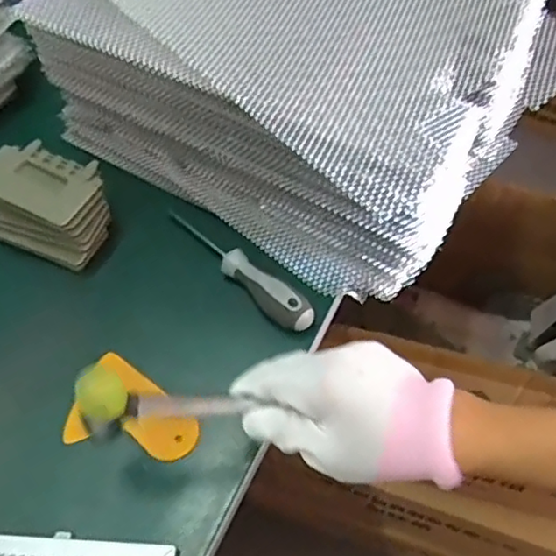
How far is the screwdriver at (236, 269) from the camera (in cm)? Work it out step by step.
Opposite edges: (169, 216), (314, 321)
Actual size across the view ≈ 14.0 cm
Apparent size = √((314 - 169)² + (321 - 216)²) = 179 px
Focal length ≈ 620 px
Depth = focal length · actual size / apparent size = 620 · 14.0 / 179 = 48.5 cm
